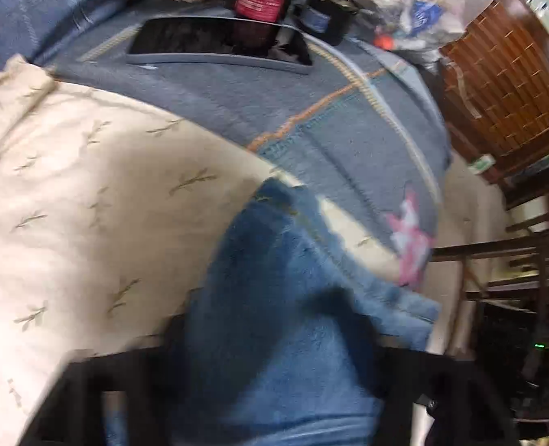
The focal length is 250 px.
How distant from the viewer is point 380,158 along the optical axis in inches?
8.58

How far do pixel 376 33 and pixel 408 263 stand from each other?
307 millimetres

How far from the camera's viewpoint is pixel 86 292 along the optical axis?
11.2cm

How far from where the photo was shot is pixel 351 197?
0.19 meters

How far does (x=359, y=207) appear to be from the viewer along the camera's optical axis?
19.1 centimetres

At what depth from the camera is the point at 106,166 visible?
0.14 m

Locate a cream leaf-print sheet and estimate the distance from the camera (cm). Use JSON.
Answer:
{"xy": [78, 205], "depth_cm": 12.4}

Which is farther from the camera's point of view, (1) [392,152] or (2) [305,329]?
(1) [392,152]

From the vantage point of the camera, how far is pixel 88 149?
136 mm

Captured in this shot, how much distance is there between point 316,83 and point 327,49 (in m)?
0.07

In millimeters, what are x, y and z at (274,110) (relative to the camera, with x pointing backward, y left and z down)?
(-190, 0, -92)

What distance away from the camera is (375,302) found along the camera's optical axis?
0.508 feet

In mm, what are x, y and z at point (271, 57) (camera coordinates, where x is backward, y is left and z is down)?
(-203, 2, -160)

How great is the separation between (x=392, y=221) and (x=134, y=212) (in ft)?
0.66

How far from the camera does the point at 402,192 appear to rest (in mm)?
222

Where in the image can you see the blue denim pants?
(282, 267)

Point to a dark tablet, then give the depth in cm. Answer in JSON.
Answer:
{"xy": [217, 41], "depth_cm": 19.6}

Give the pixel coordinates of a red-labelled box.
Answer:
(260, 1)

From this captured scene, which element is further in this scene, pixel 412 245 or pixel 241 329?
pixel 412 245

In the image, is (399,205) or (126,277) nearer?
(126,277)

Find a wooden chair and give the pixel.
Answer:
(546, 267)

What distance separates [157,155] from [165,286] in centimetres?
8.5
